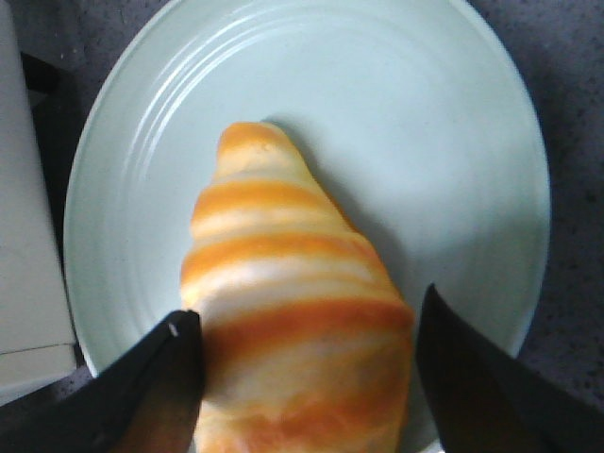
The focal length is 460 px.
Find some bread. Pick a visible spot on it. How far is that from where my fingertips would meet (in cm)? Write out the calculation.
Where the fingertips would meet: pixel (311, 343), depth ≈ 11.7 cm
Bread: pixel (307, 321), depth ≈ 11.5 cm
Forward = object depth - fingertip depth = 11.5 - 11.7 = -0.2 cm
Right of the fingertips ≈ -0.1 cm
Down from the fingertips ≈ -0.6 cm
Distance = sqrt(forward^2 + right^2 + down^2) = sqrt((-0.2)^2 + (-0.1)^2 + (-0.6)^2) = 0.6 cm
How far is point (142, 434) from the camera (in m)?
0.08
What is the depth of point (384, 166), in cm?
17.1
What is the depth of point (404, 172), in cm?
16.7
